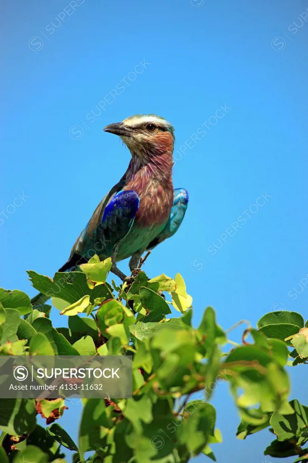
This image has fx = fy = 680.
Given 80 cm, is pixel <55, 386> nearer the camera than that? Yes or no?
yes
